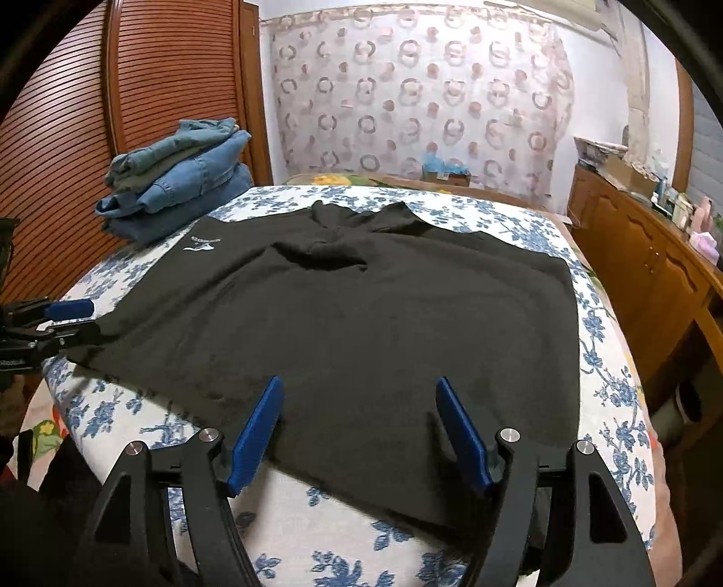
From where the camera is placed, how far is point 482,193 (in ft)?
4.168

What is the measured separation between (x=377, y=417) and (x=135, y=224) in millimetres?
455

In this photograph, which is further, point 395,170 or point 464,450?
point 395,170

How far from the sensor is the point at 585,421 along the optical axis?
0.461 feet

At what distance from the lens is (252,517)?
11.0 cm

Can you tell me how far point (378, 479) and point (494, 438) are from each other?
0.248ft

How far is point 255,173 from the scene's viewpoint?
1306 mm

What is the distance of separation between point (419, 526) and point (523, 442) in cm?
7.9

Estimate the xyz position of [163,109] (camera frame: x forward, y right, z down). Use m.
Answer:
(0.660, -0.731, -0.757)

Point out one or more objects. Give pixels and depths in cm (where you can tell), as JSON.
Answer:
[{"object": "dark charcoal fabric pants", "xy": [362, 325], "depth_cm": 21.2}, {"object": "reddish-brown slatted wooden door", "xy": [59, 127]}, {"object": "pale curtain", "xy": [416, 95], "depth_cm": 155.5}, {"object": "small white logo", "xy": [201, 244], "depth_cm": 32.0}]

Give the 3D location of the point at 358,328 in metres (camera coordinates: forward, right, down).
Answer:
(0.211, 0.000, 0.014)

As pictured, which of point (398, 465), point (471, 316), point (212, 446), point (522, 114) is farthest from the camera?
point (522, 114)

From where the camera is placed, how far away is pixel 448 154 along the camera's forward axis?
69.70 inches

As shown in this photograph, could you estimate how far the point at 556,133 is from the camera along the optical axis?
132.0 centimetres

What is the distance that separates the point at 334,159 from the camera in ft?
6.867

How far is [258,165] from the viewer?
1.302 metres

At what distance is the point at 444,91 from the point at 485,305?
6.689 feet

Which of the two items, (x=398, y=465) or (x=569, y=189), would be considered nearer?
(x=398, y=465)
